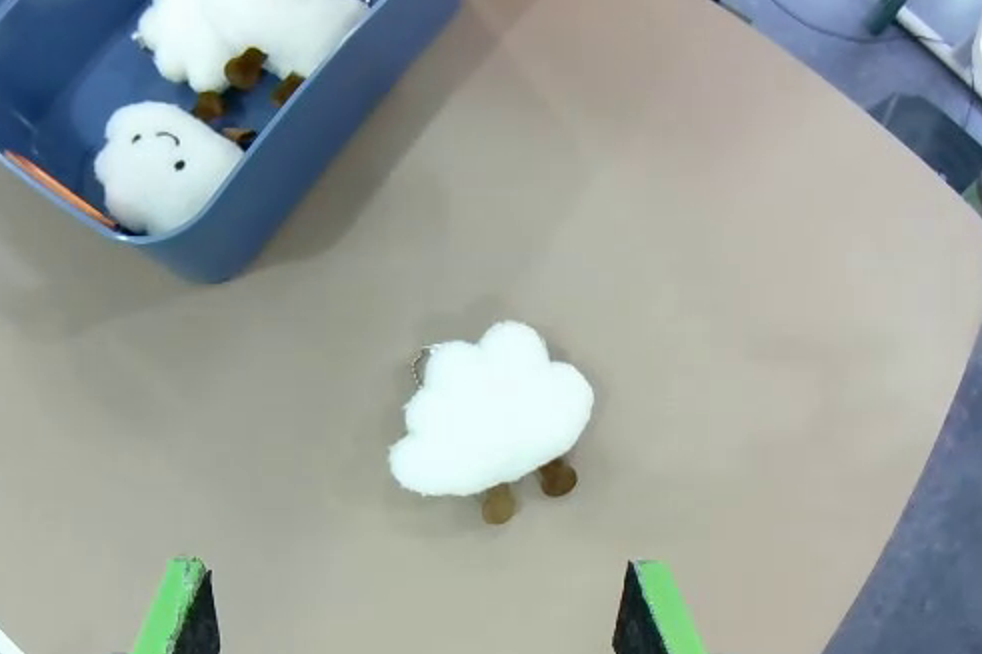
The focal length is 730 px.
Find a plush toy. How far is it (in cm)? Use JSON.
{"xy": [497, 413], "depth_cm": 34.4}
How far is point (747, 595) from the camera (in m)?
0.359
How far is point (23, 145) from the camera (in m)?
0.398
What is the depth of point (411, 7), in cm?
34.8
